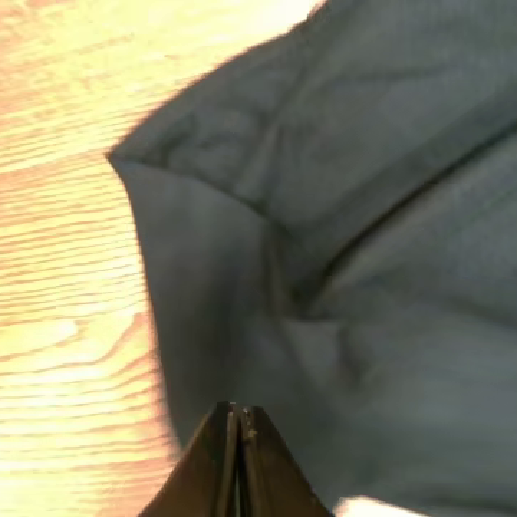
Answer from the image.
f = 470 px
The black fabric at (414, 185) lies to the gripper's right.
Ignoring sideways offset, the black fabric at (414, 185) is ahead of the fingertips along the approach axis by 147 millimetres.
